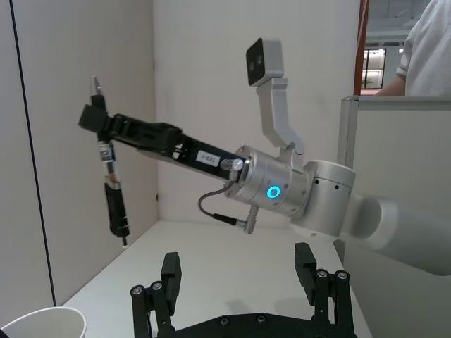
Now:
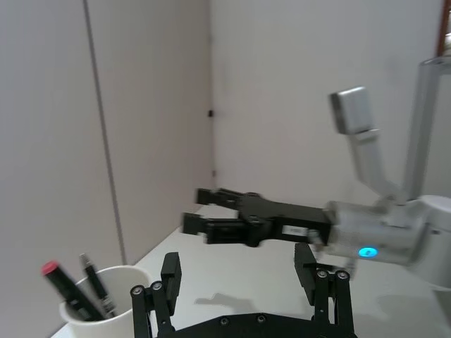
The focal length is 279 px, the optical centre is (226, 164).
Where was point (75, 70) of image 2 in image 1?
[0, 93]
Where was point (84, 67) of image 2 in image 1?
[11, 91]
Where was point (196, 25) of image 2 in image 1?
[139, 51]
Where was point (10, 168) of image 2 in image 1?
out of view
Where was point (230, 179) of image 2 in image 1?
[174, 204]
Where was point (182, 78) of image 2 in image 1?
[124, 103]
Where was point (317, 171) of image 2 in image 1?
hidden
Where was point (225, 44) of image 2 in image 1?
[169, 71]
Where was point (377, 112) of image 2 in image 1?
[309, 139]
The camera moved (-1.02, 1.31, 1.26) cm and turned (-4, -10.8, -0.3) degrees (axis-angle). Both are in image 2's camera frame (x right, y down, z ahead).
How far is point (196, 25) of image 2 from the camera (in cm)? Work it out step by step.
Match in image 1: (139, 51)
Lens distortion: small
Corrected for the turn = (139, 51) rotated by (4, 10.8, 0.3) degrees = (193, 32)
Shift in y = 32 - 25 = 7 px, too small to triangulate
Depth by eye ≈ 70.0 cm
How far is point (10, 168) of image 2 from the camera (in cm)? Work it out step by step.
Match in image 1: out of view, so can't triangulate
Depth by eye ≈ 32.4 cm
